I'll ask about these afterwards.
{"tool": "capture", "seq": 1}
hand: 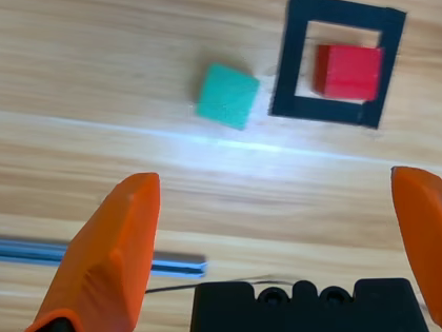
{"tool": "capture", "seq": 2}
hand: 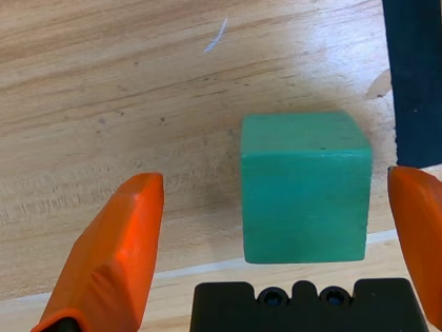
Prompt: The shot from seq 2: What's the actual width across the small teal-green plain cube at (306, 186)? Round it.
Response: 4 centimeters

